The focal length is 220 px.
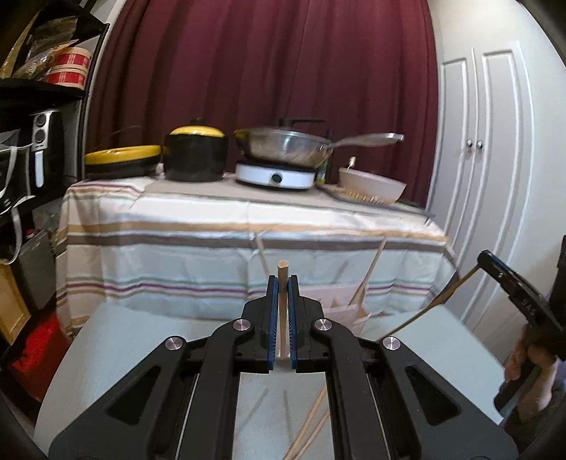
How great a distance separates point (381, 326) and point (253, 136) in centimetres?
60.2

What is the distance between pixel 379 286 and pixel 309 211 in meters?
0.31

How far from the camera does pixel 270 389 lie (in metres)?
0.29

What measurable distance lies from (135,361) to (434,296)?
894 millimetres

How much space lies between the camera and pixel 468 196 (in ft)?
2.49

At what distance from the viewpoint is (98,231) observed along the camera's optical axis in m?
0.45

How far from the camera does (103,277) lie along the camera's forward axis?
452mm

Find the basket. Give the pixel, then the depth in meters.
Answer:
[344, 311], 0.325 meters

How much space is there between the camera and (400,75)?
82.3 cm

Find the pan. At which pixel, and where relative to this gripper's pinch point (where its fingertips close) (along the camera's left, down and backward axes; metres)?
(283,144), offset (-0.002, -0.253, -0.408)

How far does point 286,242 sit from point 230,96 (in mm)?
742

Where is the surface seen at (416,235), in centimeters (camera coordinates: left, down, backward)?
(-39.1, 2.0, -55.8)

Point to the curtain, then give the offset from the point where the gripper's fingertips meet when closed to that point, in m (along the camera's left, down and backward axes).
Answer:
(268,64), offset (0.068, -0.797, -0.668)

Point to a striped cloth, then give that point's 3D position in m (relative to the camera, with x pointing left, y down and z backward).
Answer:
(212,226), at (0.159, -0.004, -0.469)

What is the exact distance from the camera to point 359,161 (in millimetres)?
1004

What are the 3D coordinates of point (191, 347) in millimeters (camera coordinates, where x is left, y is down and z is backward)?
(34, 44, -67)

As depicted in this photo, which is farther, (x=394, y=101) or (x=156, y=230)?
(x=394, y=101)

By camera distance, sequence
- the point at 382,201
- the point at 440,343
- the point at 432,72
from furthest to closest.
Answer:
1. the point at 432,72
2. the point at 382,201
3. the point at 440,343

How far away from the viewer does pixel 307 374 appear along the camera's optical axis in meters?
0.33

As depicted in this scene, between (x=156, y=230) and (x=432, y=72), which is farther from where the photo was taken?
(x=432, y=72)

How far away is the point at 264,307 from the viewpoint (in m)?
0.09

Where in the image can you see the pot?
[195, 159]

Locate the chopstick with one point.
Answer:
(283, 283)
